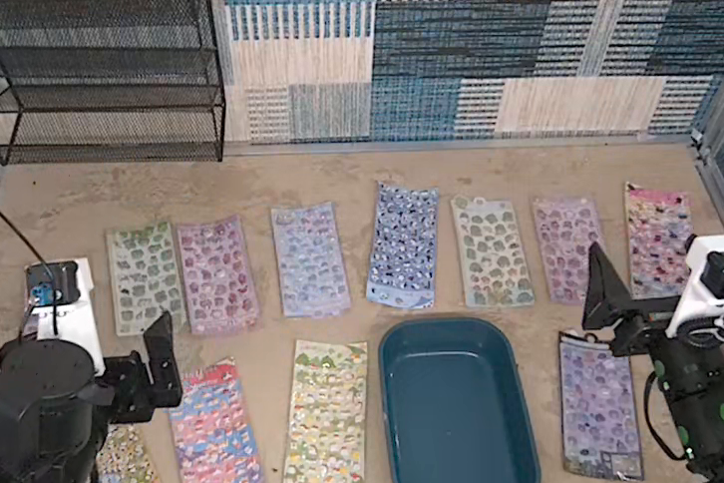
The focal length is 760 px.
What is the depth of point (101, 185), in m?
1.19
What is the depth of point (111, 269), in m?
1.08
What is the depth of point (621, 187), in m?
1.16
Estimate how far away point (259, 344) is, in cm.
100.6
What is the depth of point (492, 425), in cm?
92.8
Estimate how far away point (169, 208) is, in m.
1.17
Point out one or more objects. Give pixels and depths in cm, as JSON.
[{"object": "black wire mesh shelf", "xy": [65, 46], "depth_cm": 112.0}]
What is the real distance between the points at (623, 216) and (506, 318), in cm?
26.3
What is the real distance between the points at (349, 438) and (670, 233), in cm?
57.5
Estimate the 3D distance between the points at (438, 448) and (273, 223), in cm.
41.0
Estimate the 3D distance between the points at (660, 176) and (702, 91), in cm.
15.0
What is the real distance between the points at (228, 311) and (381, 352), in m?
0.23
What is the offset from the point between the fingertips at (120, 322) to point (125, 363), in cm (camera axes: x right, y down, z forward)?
3.2, 1.8, -10.5
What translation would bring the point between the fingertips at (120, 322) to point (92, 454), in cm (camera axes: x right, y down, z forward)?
1.9, 7.5, -14.6
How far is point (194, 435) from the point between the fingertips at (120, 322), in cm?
28.8
